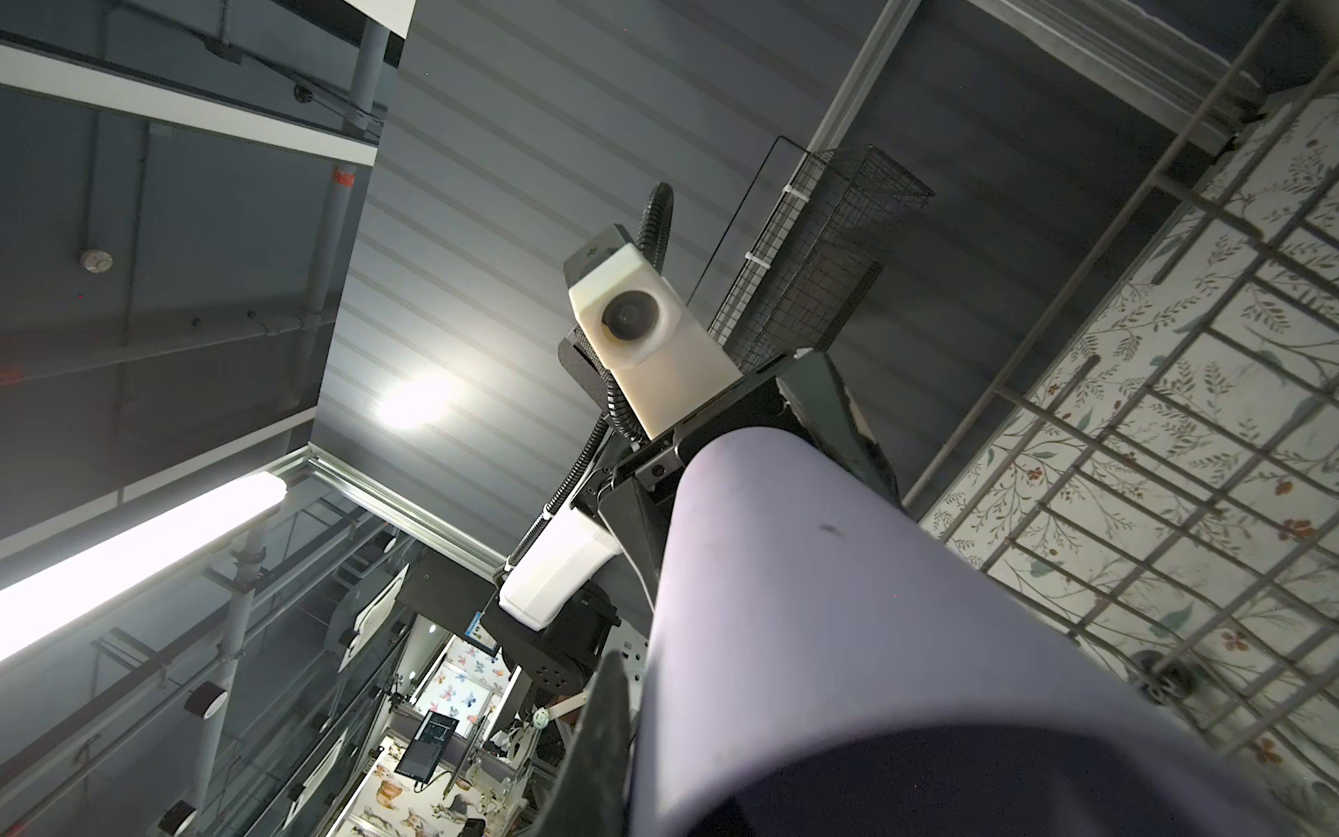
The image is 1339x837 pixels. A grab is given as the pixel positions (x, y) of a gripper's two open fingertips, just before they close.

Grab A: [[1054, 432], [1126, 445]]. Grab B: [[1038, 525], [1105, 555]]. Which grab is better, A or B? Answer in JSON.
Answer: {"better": "A", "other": "misses"}

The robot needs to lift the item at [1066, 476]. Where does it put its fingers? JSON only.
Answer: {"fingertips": [[1050, 511], [1111, 402]]}

